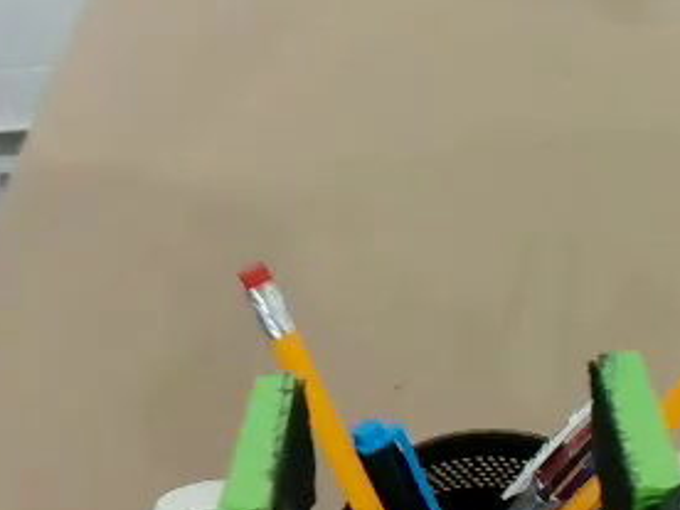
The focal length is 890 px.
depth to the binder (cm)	no binder in this image
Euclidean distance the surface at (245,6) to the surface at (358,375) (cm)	33.7
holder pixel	(489,479)
